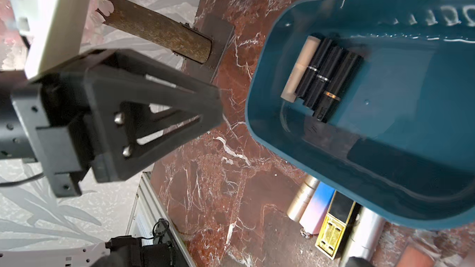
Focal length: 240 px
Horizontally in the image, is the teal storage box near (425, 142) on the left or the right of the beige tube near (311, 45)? right
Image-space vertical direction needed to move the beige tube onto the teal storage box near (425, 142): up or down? down
